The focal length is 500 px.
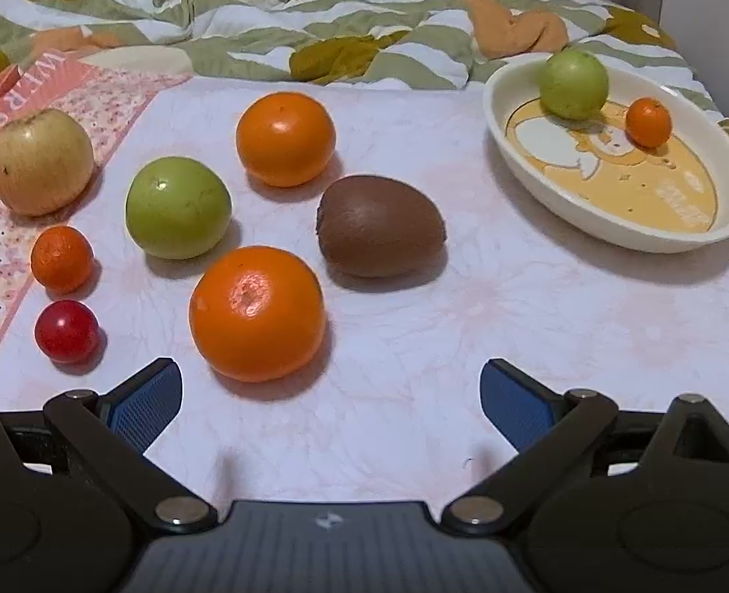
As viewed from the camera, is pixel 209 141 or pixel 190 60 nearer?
pixel 209 141

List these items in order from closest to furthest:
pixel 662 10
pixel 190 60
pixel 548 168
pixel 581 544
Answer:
pixel 581 544 → pixel 548 168 → pixel 190 60 → pixel 662 10

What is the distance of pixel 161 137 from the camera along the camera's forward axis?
326mm

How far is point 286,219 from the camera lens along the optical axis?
0.276 m

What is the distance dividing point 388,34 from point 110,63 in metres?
0.483

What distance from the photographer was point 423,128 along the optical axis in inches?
12.97

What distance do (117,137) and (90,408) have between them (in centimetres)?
30.1

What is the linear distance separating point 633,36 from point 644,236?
91.1cm

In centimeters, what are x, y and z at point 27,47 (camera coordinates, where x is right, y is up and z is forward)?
(-66.4, 47.9, 73.8)

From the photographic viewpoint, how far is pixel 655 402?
0.208 m

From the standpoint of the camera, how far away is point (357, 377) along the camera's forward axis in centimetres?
21.9

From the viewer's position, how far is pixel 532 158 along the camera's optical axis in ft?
0.998

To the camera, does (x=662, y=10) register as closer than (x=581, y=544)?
No

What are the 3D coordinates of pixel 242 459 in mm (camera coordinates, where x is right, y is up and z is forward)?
(-48, -68, 194)

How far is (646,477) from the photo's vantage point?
0.204 ft

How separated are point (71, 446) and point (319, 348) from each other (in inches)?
6.25

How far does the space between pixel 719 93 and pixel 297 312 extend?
1170 mm

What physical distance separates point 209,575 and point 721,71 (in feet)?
4.147

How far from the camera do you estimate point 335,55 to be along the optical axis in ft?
2.357

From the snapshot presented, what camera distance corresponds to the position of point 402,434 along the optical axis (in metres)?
0.203

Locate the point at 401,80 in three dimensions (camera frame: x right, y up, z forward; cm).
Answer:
(5.2, 28.4, 62.3)

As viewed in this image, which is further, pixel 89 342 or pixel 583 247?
pixel 583 247

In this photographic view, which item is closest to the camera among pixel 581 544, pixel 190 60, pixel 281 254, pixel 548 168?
pixel 581 544
